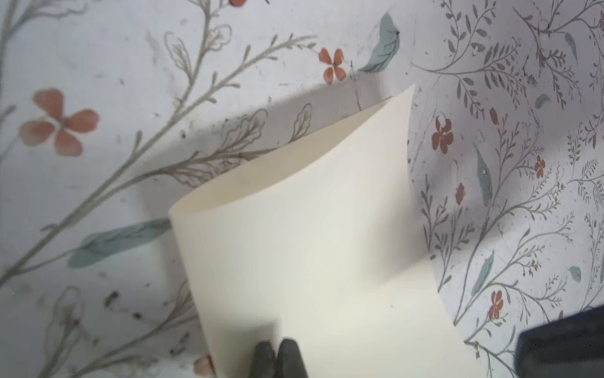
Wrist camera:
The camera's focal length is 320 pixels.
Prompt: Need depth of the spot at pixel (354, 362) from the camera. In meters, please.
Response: 0.123

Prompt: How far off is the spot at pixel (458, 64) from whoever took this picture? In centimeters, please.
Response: 15.8

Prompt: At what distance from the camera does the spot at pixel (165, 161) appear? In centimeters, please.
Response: 8.0

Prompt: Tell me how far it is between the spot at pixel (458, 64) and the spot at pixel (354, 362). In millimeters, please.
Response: 133

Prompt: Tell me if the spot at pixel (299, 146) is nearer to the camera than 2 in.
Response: no

